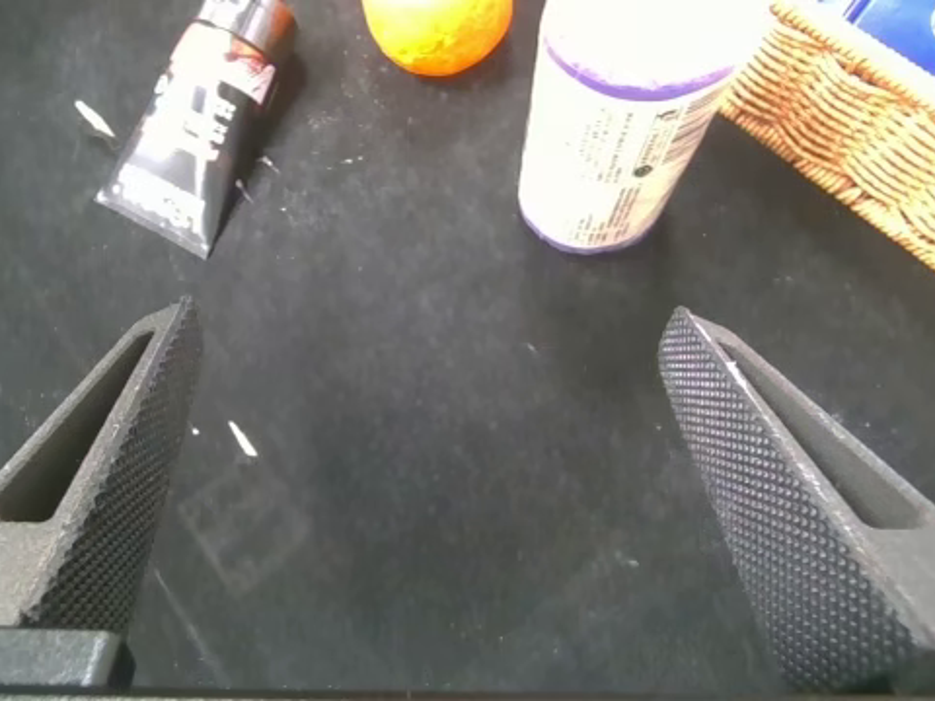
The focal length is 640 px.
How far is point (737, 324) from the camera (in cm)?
26.6
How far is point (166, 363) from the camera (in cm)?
11.2
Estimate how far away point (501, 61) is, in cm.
32.2
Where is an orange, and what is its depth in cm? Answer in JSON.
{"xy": [437, 36], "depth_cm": 28.5}
